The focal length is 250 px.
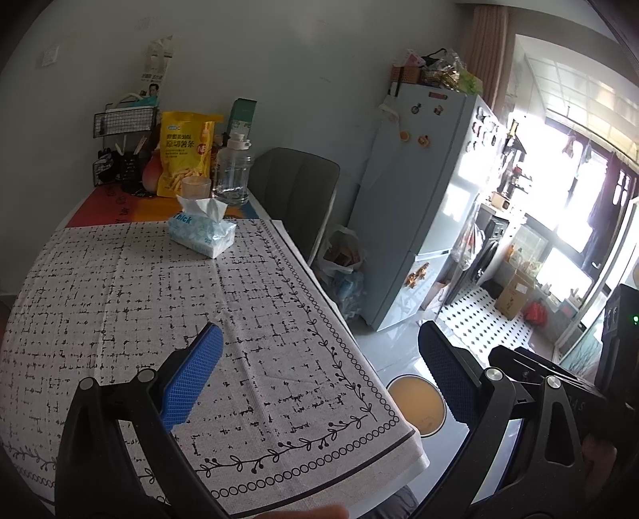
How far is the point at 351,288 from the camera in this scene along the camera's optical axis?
1.318 m

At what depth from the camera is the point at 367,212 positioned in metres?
1.408

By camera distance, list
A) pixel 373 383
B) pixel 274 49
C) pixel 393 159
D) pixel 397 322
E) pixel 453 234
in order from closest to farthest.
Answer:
pixel 373 383 < pixel 274 49 < pixel 393 159 < pixel 453 234 < pixel 397 322

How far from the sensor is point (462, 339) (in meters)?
1.595

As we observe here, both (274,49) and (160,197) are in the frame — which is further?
(274,49)

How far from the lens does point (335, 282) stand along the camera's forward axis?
4.428 ft

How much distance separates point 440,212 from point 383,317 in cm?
68.7

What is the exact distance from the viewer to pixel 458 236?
1468 millimetres

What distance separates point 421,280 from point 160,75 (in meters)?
1.651

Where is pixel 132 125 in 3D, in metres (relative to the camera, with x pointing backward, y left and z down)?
(-0.608, 0.677, -0.474)

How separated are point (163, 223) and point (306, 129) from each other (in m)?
0.847

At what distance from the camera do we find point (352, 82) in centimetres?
103.9

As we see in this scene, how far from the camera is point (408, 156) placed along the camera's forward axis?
1.120m

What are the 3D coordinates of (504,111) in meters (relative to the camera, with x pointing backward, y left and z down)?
(-1.072, -1.246, -0.971)

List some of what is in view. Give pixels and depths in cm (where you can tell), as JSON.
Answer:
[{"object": "clear water jug", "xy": [234, 172]}, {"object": "wire rack", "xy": [126, 122]}, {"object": "yellow snack bag", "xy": [184, 160], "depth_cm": 65.6}, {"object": "blue tissue pack", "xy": [202, 234], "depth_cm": 48.2}, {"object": "patterned cloth", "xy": [140, 304], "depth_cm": 33.2}]

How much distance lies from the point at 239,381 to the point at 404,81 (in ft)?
4.835

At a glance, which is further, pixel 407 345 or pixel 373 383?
pixel 407 345

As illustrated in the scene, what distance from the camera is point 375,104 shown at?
115.9cm
